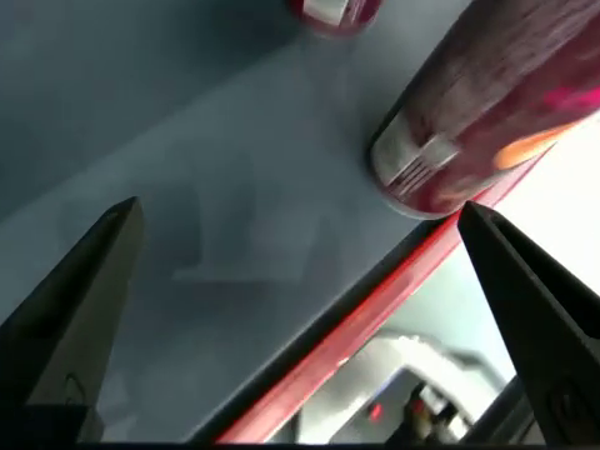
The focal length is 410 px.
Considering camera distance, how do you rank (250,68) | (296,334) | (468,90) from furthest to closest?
1. (250,68)
2. (296,334)
3. (468,90)

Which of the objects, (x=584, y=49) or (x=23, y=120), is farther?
(x=23, y=120)

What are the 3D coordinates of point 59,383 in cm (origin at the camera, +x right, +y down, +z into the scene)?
(-4.3, 2.8, 7.0)

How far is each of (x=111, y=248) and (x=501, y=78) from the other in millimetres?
136

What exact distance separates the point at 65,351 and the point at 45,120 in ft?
0.592

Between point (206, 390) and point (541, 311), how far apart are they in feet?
0.458

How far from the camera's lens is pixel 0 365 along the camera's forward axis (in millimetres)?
65

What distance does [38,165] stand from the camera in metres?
0.199

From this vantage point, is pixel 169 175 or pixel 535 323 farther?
pixel 169 175

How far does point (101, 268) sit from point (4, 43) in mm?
208

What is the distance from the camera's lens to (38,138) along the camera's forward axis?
0.668ft

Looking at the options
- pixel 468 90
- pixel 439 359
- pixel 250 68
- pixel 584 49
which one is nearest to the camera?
pixel 584 49

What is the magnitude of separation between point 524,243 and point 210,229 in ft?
0.461

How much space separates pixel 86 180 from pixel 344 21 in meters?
0.178

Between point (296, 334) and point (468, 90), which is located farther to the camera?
point (296, 334)

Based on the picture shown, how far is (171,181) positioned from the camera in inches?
8.24

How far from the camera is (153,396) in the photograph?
0.570 ft

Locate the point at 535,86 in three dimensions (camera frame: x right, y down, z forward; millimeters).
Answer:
(77, -45, 140)

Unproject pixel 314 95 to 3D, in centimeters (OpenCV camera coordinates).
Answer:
(0.8, -7.6, 24.4)

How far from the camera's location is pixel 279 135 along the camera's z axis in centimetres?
23.1

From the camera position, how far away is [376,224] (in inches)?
8.77

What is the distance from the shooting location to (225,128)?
0.226 meters

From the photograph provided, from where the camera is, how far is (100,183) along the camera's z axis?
0.202 metres
